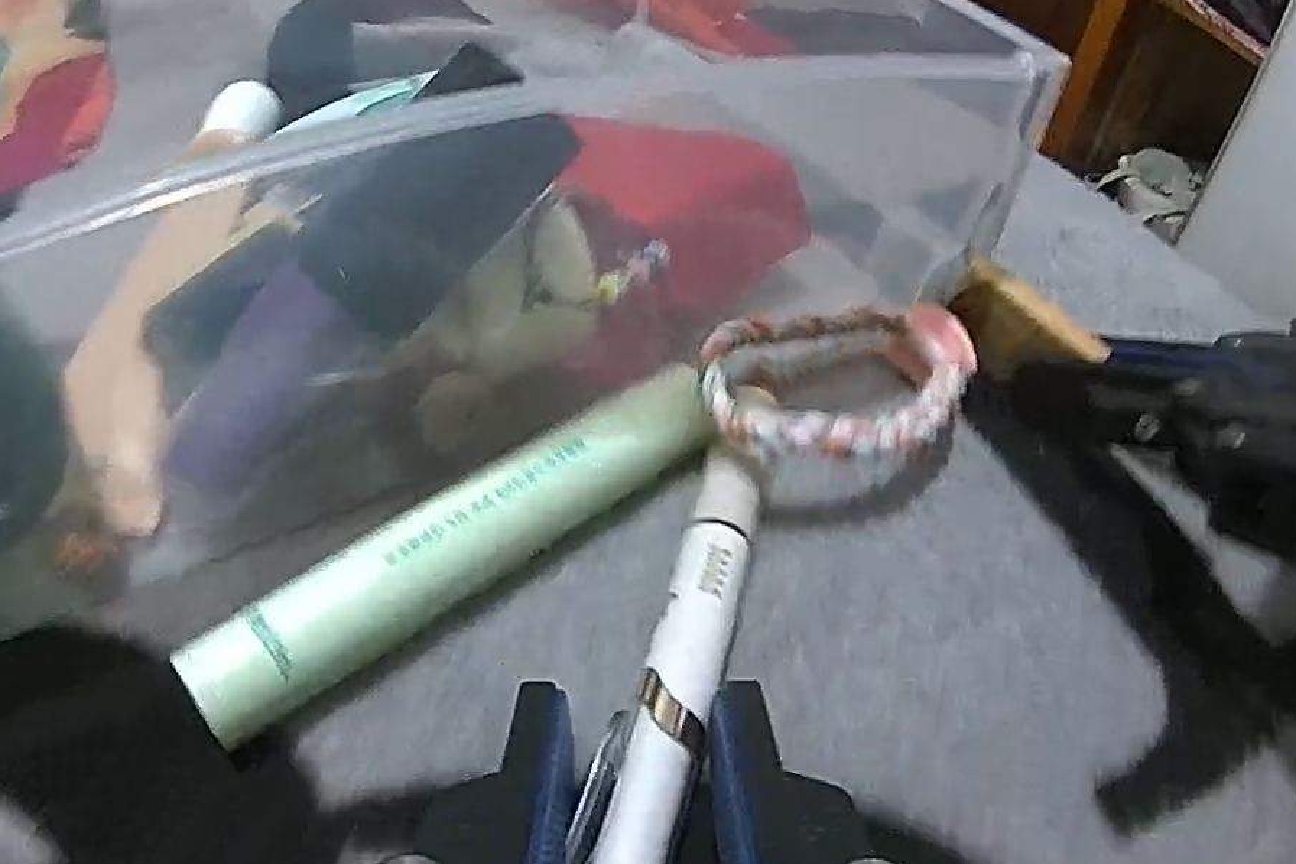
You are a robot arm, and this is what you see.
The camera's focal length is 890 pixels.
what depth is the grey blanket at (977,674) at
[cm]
Roughly 14.1 cm
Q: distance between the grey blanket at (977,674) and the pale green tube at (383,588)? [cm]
Roughly 9.7 cm
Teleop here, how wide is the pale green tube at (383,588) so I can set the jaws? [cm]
Roughly 1.6 cm
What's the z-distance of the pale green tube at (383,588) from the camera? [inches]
Roughly 4.9 in
